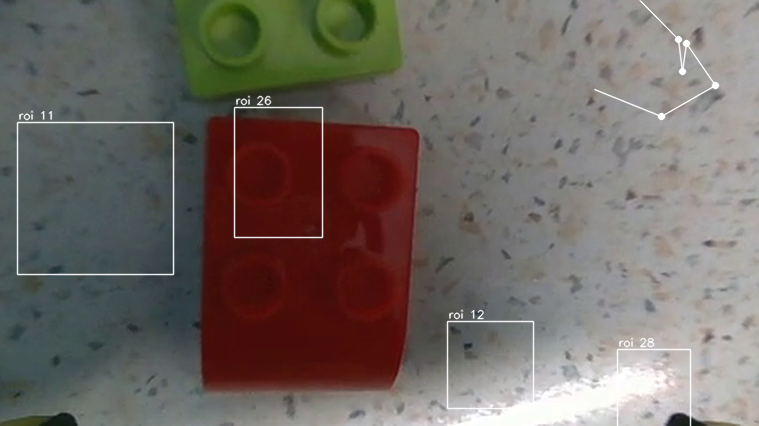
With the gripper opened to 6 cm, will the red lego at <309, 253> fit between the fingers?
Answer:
Yes
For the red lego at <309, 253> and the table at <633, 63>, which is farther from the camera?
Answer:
The table
